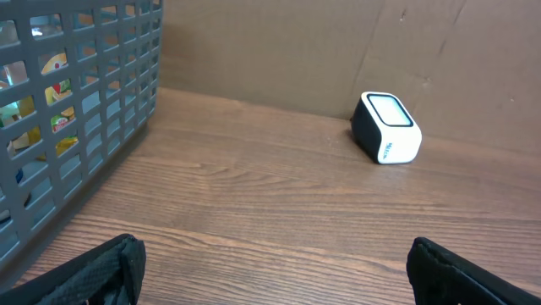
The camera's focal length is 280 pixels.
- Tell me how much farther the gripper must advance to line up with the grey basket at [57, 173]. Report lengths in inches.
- 4.7 in
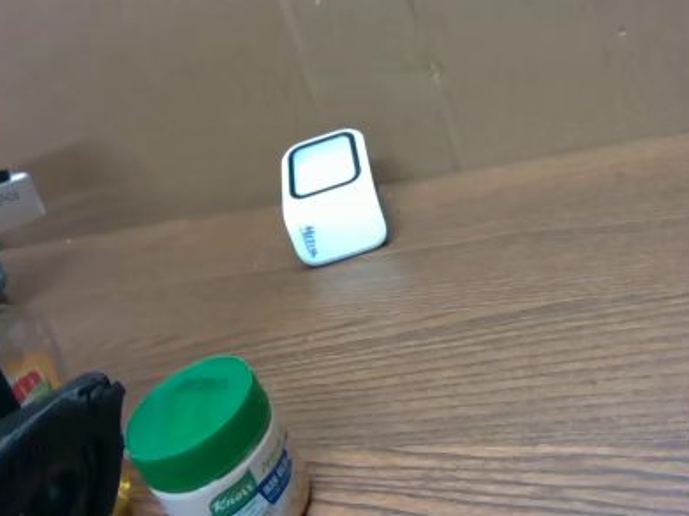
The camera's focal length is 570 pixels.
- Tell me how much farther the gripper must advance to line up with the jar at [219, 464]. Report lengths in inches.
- 4.4 in
